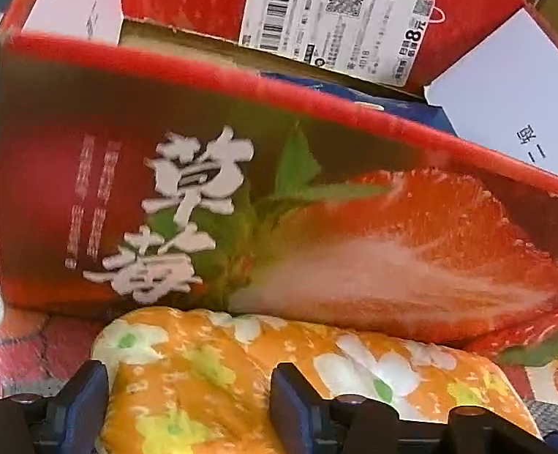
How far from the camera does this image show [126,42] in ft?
1.089

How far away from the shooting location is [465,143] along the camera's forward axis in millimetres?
158

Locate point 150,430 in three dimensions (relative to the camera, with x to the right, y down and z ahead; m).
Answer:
(-0.032, 0.053, 0.132)

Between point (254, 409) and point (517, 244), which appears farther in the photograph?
point (517, 244)

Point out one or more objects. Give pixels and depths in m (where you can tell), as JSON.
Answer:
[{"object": "blue packet", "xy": [373, 103]}, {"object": "strawberry box", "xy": [270, 220], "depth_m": 0.173}]

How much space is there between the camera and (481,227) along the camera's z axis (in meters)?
0.185

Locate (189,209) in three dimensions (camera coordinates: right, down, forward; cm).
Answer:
(-2.7, -0.5, 16.6)

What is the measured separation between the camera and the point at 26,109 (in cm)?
13.1

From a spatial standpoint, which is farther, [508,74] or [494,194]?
[508,74]

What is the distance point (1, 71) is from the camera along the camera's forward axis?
121mm

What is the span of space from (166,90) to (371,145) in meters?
0.059

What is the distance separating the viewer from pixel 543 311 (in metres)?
0.240

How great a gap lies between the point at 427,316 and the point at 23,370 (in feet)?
0.557

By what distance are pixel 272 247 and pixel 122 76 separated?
0.265 feet

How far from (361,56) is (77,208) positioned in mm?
275

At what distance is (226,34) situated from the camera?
0.355m

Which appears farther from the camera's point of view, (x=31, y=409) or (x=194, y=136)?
(x=194, y=136)

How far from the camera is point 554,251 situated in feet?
0.662
